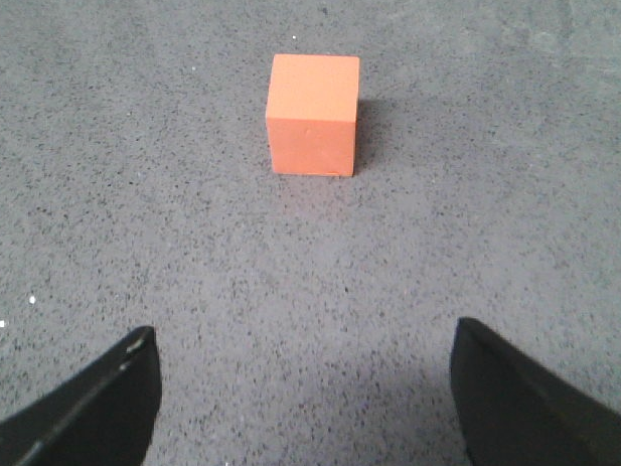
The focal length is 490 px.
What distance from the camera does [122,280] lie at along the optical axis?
32.6cm

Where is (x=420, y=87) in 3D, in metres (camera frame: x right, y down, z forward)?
(0.092, -0.122, 0.414)

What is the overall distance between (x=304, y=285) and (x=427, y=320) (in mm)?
80

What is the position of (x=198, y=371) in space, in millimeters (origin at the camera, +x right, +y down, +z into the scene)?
(-66, 82, 295)

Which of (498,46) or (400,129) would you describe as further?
(498,46)

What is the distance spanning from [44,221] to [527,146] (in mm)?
358

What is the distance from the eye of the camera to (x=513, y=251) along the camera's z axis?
334 millimetres

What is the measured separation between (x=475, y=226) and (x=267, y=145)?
6.52 inches

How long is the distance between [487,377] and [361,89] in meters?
0.351

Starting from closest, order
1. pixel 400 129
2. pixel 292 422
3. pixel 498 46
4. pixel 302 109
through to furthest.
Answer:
pixel 292 422 < pixel 302 109 < pixel 400 129 < pixel 498 46

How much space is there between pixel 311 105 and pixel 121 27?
0.819 ft

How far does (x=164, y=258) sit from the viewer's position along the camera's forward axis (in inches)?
13.15

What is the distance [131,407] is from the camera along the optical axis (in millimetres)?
98

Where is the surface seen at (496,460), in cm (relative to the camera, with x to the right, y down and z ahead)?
(3.5, 4.3, 9.6)

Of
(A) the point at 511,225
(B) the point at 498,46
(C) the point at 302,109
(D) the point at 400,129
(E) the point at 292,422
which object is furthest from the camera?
(B) the point at 498,46

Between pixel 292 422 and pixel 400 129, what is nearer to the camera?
pixel 292 422

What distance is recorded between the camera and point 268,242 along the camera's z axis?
340mm

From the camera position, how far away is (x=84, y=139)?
0.389 metres

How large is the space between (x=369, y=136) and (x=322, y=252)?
0.110 m

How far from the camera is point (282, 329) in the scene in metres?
0.308

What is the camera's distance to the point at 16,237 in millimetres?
343

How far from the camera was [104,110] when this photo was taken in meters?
0.405

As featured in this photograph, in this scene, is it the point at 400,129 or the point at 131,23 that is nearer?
the point at 400,129
